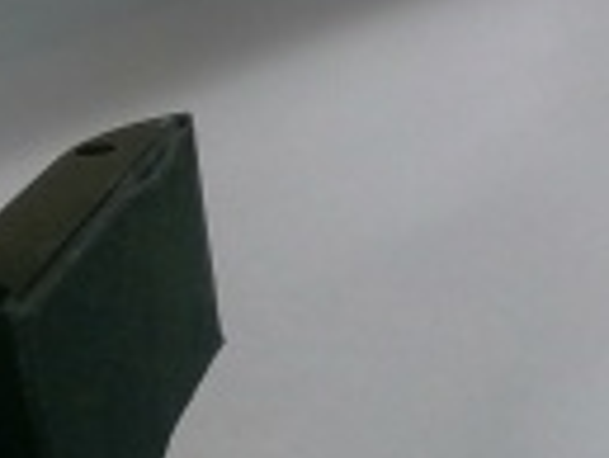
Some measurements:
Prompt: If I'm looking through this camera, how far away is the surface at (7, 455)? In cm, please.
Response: 7.9 cm

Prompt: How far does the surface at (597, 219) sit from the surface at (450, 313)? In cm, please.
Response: 3.5 cm

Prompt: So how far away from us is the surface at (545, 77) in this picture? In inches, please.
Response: 8.0 in

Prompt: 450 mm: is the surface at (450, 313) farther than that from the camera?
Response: nope

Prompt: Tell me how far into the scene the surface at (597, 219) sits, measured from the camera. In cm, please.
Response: 18.9 cm

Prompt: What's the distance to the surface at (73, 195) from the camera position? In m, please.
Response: 0.094 m

